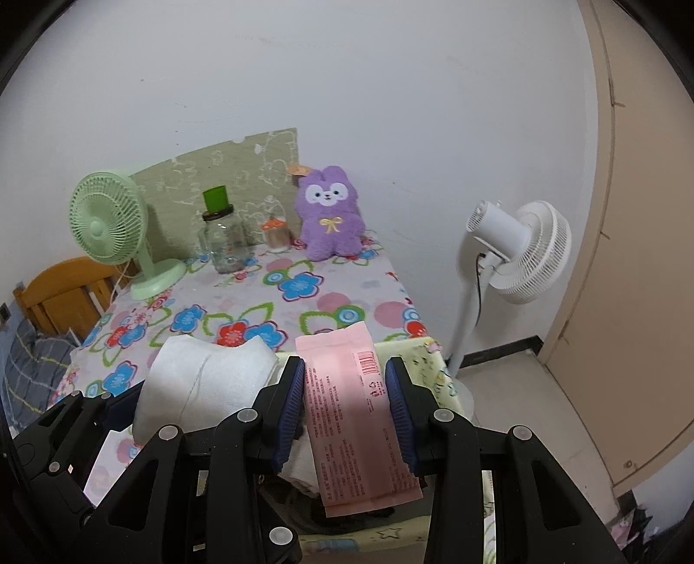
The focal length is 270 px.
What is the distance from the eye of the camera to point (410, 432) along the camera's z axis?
0.245ft

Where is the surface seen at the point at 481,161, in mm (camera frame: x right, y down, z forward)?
(382, -380, 607)

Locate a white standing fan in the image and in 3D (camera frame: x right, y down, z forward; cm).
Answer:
[516,256], at (42.7, -10.1, 55.9)

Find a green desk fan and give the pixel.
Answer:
(113,234)

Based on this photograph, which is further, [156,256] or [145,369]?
[156,256]

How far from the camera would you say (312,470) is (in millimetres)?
122

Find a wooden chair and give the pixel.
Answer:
(65, 286)

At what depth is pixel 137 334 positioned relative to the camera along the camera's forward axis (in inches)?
15.79

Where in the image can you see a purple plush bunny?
(330, 217)

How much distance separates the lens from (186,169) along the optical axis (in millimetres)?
530

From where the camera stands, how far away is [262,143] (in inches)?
21.03

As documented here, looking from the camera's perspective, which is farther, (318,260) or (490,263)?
(490,263)

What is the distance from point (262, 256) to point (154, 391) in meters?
0.527

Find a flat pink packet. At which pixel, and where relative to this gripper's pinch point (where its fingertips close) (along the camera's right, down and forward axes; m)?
(356, 421), offset (0.004, 0.015, -0.026)

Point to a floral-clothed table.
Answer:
[269, 300]

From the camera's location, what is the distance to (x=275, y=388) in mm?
95

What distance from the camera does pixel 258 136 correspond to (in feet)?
1.716

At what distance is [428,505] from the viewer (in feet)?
0.535

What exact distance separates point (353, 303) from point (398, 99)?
0.505 metres

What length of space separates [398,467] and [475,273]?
2.811 feet

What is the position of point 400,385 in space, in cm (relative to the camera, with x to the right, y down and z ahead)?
(2.1, 3.3, 9.7)

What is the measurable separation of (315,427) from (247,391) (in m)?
0.035

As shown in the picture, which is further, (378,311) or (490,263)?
(490,263)
